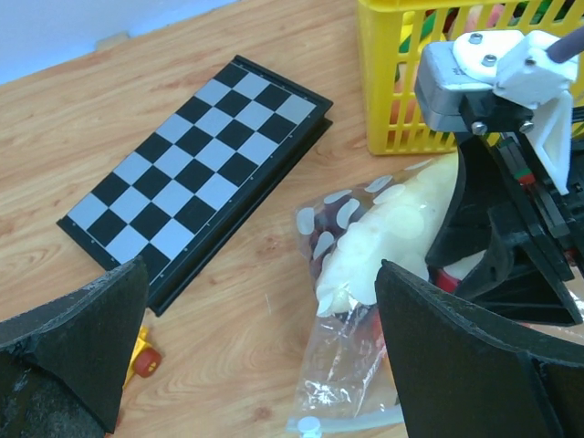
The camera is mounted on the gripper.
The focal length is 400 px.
Q: What distance separates the surface at (401,20) from the camera?
A: It's roughly 11.5 in from the lens.
Q: What distance separates the surface at (541,106) from the camera?
A: It's roughly 6.7 in from the lens.
Q: What distance separates the surface at (15,419) from the camera?
A: It's roughly 2.6 in from the lens.
Q: What distance separates the surface at (298,156) from the camera?
A: It's roughly 19.1 in from the lens.
